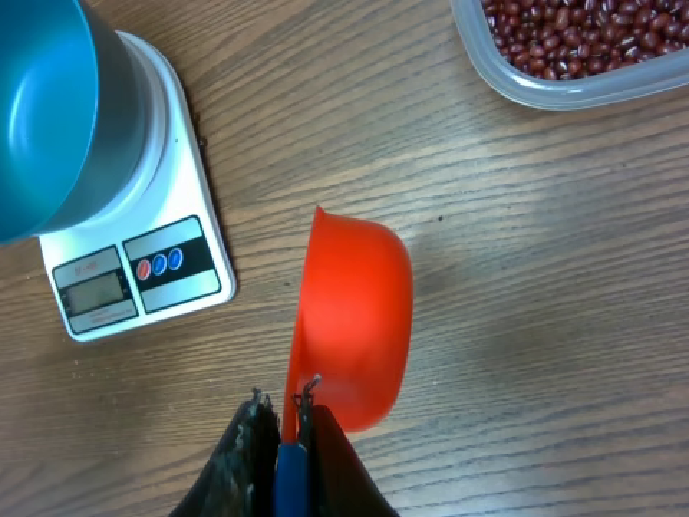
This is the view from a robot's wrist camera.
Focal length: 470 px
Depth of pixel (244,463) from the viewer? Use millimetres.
66 millimetres
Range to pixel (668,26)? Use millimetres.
218 millimetres
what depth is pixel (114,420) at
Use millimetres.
355 millimetres
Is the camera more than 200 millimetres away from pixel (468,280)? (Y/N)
Y
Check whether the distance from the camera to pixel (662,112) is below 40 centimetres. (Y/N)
Y
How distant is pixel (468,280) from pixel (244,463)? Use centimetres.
23.5 centimetres
